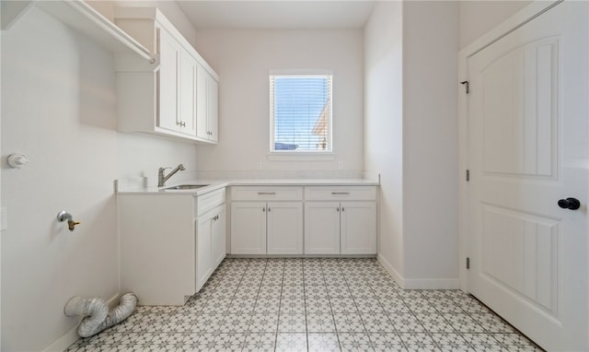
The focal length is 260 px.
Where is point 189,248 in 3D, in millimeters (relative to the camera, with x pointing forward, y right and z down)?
(2107, -843, 578)

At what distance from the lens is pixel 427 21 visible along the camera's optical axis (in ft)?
7.57

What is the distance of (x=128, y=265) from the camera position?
2072 millimetres

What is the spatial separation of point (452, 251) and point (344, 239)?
43.6 inches

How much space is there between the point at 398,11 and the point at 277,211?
7.67 feet

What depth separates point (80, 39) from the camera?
1.71m

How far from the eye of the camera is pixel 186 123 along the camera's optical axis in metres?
2.59

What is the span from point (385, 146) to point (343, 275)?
140 cm

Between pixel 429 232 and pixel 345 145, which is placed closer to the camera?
pixel 429 232

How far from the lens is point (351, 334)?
67.7 inches

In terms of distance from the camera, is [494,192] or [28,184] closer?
[28,184]

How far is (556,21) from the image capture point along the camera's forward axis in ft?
4.93

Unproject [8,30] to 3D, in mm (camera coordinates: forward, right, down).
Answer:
(1278, -1386, -703)

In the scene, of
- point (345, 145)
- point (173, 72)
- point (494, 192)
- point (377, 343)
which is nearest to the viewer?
point (377, 343)

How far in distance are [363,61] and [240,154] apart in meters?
2.12

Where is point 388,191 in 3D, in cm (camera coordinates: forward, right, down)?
(273, 98, 16)

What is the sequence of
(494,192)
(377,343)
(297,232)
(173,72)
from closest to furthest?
(377,343), (494,192), (173,72), (297,232)

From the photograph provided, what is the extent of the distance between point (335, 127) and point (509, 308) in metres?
2.60

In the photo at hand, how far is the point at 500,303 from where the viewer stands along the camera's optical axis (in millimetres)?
1901

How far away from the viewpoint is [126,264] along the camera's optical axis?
2.07m

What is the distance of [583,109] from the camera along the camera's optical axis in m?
1.38

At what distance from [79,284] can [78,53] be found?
4.87 feet

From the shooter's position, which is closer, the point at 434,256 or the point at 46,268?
the point at 46,268
